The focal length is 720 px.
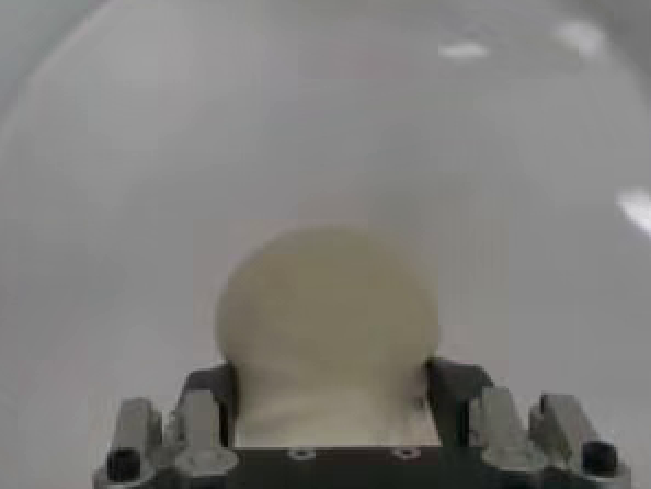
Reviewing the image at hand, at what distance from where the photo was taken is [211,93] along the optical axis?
0.938 feet

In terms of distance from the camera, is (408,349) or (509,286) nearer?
(408,349)

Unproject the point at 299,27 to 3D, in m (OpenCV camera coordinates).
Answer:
(-0.011, -0.088, 0.289)

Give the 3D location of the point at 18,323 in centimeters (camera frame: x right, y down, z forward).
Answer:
(-11.6, 3.0, 26.9)

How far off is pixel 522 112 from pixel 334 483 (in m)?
0.21

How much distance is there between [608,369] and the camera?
33.7 centimetres

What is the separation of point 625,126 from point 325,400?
190 mm

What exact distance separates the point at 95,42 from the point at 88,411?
0.14 meters

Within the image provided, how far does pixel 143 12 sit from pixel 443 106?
0.13 meters

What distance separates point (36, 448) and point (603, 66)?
281mm

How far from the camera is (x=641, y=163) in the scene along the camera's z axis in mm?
323

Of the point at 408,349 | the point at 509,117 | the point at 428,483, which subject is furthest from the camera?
the point at 509,117

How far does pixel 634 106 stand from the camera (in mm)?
318

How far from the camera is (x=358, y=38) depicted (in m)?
0.30

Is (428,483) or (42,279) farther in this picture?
(42,279)

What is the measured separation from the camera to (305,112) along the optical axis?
0.30m

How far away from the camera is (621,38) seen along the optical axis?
1.116 ft

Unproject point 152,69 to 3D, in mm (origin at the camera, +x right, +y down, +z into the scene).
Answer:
(-67, -67, 273)

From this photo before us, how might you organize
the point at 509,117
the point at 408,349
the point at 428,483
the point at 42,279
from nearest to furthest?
the point at 428,483, the point at 408,349, the point at 42,279, the point at 509,117

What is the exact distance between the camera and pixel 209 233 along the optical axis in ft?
0.96

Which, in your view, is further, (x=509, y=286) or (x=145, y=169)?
(x=509, y=286)

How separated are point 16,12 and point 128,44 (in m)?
0.05

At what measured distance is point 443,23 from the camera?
0.995ft
